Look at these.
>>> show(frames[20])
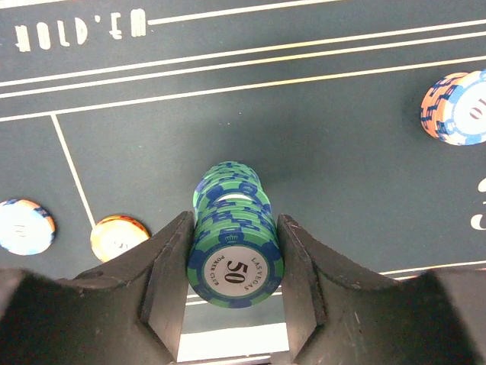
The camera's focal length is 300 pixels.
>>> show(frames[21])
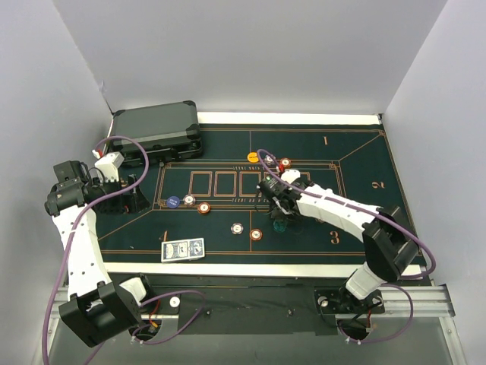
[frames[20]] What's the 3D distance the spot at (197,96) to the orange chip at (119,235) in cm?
10.8 cm
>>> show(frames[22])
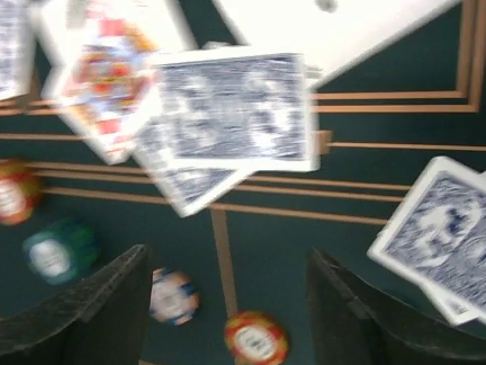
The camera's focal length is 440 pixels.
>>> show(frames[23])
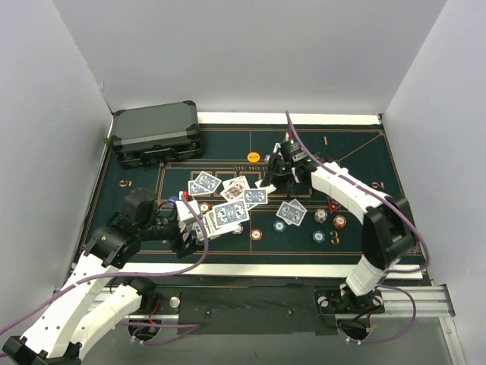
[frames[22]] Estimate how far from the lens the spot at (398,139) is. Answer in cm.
20.3 cm
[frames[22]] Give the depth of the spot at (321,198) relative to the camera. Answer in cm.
23.0 cm
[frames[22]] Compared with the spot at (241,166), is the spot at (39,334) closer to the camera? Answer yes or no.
yes
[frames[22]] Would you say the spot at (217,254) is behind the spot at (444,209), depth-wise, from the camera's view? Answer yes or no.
yes
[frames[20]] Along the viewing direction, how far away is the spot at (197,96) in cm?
17.5 cm
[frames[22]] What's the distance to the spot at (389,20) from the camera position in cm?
18.6 cm
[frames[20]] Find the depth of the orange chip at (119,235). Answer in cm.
20.3 cm
